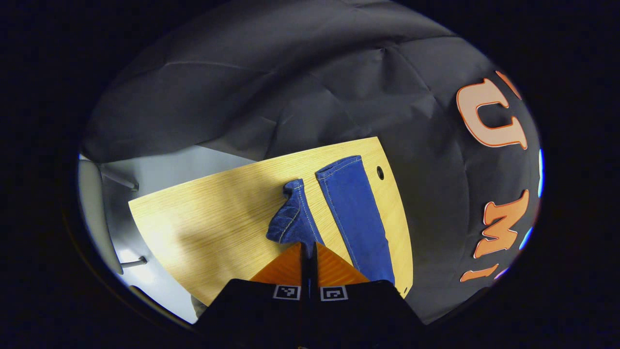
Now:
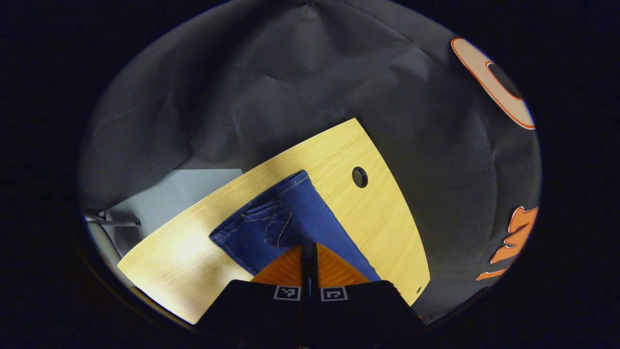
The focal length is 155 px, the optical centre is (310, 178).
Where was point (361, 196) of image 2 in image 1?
[381, 184]
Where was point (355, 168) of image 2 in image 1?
[378, 167]
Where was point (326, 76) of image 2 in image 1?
[368, 103]
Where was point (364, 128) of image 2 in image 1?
[381, 144]
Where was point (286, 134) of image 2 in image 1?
[321, 137]
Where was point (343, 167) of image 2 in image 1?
[372, 163]
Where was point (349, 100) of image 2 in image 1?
[377, 123]
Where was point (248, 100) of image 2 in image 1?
[304, 103]
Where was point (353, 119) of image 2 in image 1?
[375, 137]
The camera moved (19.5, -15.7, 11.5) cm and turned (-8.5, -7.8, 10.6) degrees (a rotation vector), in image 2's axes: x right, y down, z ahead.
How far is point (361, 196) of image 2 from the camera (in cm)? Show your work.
Same point in image 1: (381, 184)
Lens distortion: small
Without the rotation = (381, 184) rotated by (8.5, 7.8, -10.6) degrees = (407, 144)
Shift in y = 144 - 196 = -52 px
Pixels from centre = 144 - 178 = -34 px
Depth = (focal length * move down - pixels from centre * move ahead) / shift = (155 * (-15.7) - (-34) * 11.5) / (-52) = (-2433.5 - (-391)) / (-52) = -2042.5 / (-52) = 39.3 cm
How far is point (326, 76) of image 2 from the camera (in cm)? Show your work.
Same point in image 1: (368, 103)
Lens distortion: too large to triangulate
Depth by eye: about 34.6 cm
